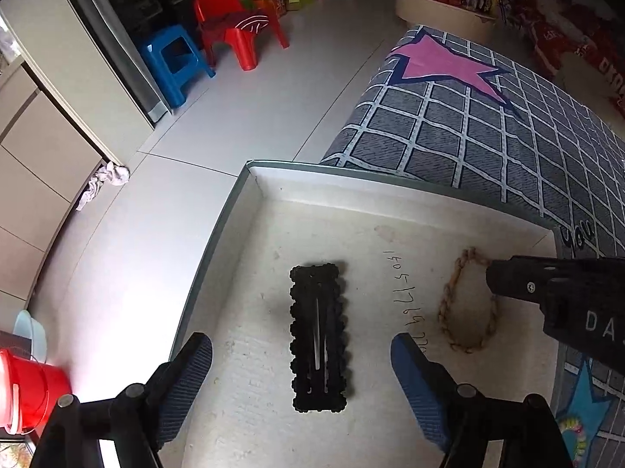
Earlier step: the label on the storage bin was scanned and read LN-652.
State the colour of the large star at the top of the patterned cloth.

Pink with a dark blue border

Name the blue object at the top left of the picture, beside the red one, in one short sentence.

It is a small plastic stool.

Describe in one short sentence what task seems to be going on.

The gripper seems to be about to pick up the black scalloped-edged object from the shallow white box.

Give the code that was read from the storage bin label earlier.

LN-652

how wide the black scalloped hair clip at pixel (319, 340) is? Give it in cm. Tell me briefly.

My estimate is 2.9 centimeters.

